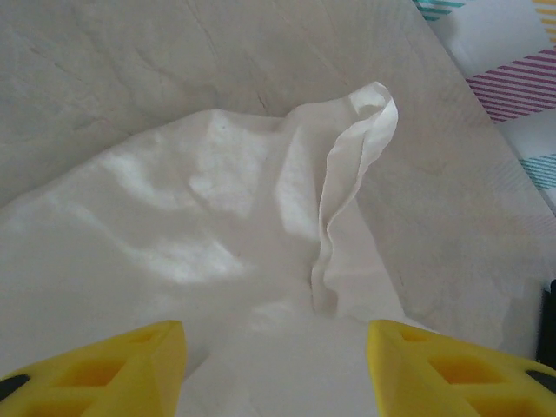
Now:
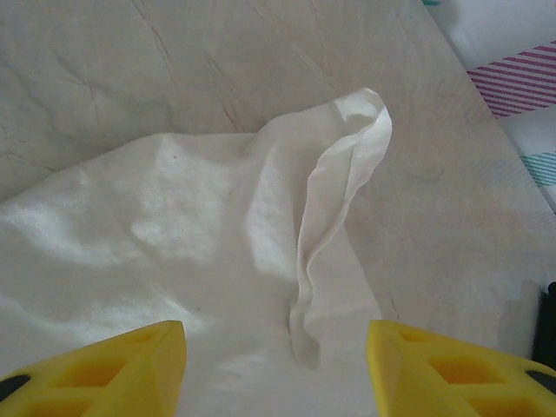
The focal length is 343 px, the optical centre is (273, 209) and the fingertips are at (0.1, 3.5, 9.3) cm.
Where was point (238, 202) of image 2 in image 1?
[271, 170]
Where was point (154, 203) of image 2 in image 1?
[206, 163]
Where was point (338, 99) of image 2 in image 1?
[351, 93]
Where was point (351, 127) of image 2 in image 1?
[362, 116]
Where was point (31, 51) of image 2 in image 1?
[119, 44]
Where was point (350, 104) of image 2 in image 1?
[362, 96]
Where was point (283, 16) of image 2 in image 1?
[306, 24]
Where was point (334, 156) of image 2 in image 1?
[349, 139]
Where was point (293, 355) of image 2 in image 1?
[313, 307]
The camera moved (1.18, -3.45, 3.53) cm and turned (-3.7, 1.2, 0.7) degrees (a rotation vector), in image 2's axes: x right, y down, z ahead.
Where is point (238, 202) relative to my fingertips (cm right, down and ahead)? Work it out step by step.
In image 1: (271, 170)
Lens distortion: small
With the camera's turn undone = (271, 170) rotated by (3.7, -1.2, -0.7) degrees = (263, 147)
Disparity in y = 147 - 202 = -55 px
Pixels from centre = 147 - 209 = -62 px
Depth = (focal length * move down - pixels from centre * move ahead) / disparity = (343 * (-3.45) - (-62) * 3.53) / (-55) = (-1183.35 - (-218.86)) / (-55) = -964.49 / (-55) = 17.5 cm
Right of the camera = (x - centre x) * depth / focal length = (238 - 273) * 17.5 / 343 = -1.8 cm
Down from the camera = (y - centre y) * depth / focal length = (202 - 209) * 17.5 / 343 = -0.4 cm
From the fingertips = (right, down, depth) - fingertips = (-1.8, -0.4, 17.5) - (0.1, 3.5, 9.3) = (-1.9, -3.9, 8.2) cm
Between the fingers? no
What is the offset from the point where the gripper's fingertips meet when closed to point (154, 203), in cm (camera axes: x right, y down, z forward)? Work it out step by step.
In image 1: (206, 163)
Lens distortion: small
With the camera's turn undone = (206, 163) rotated by (3.7, -1.2, -0.7) degrees = (197, 141)
Disparity in y = 141 - 203 = -62 px
Pixels from centre = 141 - 209 = -68 px
Depth = (focal length * move down - pixels from centre * move ahead) / disparity = (343 * (-3.45) - (-68) * 3.53) / (-62) = (-1183.35 - (-240.04)) / (-62) = -943.31 / (-62) = 15.2 cm
Right of the camera = (x - centre x) * depth / focal length = (154 - 273) * 15.2 / 343 = -5.3 cm
Down from the camera = (y - centre y) * depth / focal length = (203 - 209) * 15.2 / 343 = -0.3 cm
From the fingertips = (right, down, depth) - fingertips = (-5.3, -0.3, 15.2) - (0.1, 3.5, 9.3) = (-5.4, -3.8, 5.9) cm
Between the fingers? no
